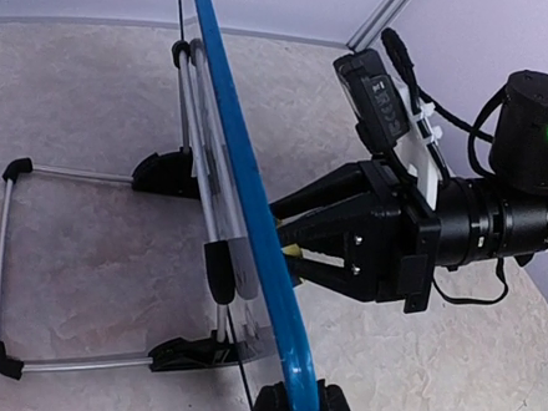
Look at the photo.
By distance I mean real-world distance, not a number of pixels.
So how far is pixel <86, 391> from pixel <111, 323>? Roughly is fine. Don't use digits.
Five centimetres.
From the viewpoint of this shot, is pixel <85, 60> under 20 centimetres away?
No.
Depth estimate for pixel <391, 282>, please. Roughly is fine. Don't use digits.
Twenty-five centimetres.
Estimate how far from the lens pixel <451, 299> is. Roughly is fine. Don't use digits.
Forty-five centimetres.
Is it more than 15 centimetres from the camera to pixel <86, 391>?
Yes.
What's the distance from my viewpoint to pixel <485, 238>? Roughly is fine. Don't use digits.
Twenty-five centimetres.
